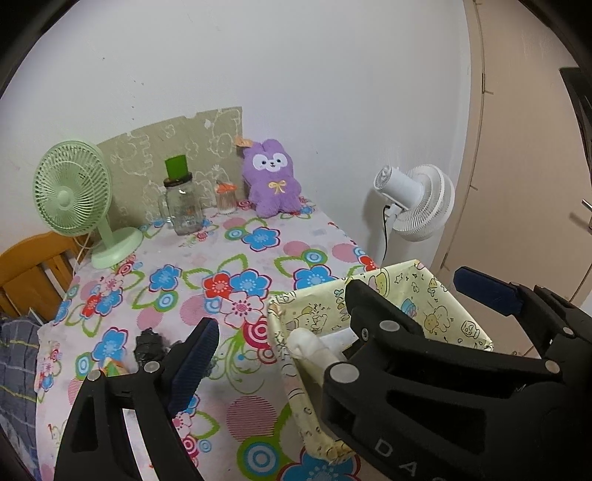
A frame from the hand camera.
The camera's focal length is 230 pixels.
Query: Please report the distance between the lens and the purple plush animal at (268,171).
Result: 21.0 inches
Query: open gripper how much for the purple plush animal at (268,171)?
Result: 4.6 inches
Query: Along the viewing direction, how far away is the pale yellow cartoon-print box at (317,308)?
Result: 9.4 inches
